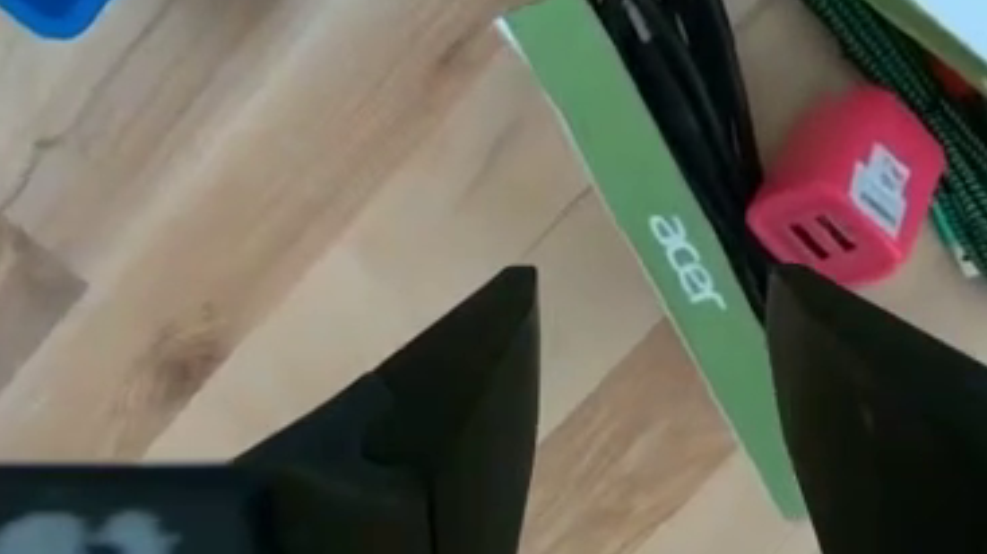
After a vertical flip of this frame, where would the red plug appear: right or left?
right
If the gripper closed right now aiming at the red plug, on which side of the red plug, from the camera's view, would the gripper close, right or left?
left
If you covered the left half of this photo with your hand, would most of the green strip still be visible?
yes
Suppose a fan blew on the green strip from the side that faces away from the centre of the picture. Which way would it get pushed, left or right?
left
